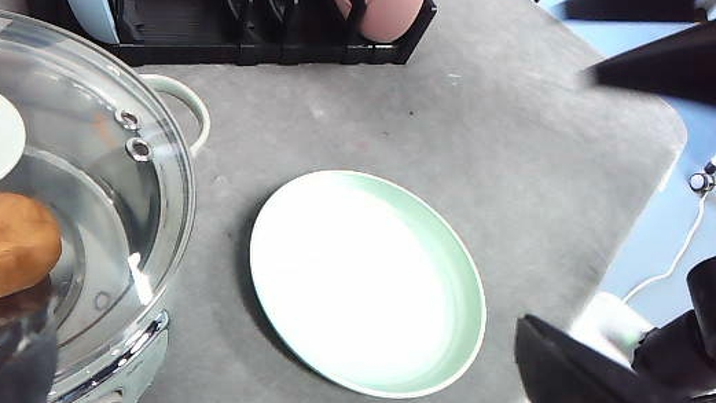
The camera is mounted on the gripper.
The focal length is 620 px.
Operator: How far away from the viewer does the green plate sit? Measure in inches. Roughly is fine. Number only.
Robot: 21
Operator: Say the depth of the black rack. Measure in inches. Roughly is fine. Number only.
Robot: 27
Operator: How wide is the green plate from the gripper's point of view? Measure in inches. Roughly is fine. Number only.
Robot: 8
